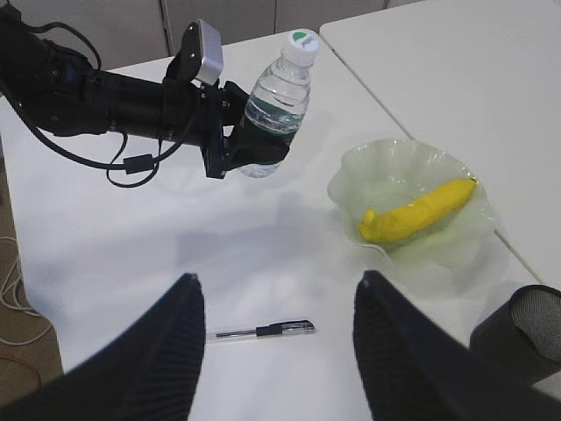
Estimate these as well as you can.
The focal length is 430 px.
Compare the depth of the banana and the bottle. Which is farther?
banana
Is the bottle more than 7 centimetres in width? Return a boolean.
false
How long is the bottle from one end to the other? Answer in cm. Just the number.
11.3
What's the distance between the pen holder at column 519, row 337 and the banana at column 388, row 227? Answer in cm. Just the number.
19.4
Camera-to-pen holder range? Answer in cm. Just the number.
42.2
